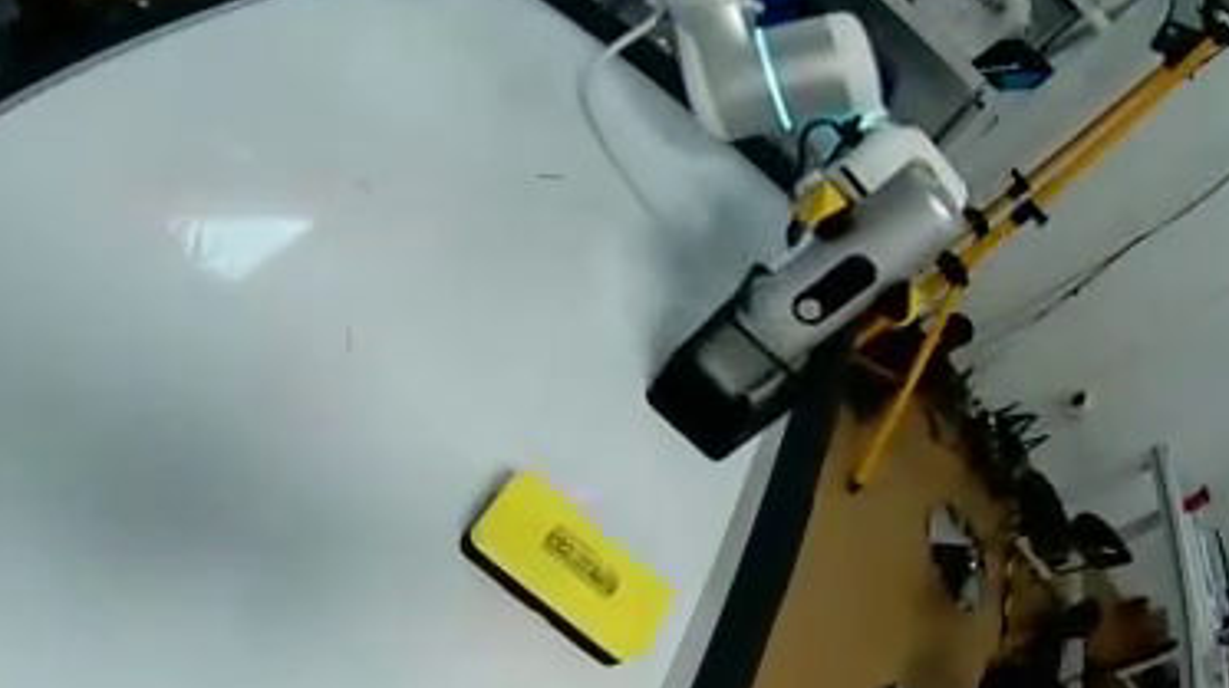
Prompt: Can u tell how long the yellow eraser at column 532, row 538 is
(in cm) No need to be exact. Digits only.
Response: 11

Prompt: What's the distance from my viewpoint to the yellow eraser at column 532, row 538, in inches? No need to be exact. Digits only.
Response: 14

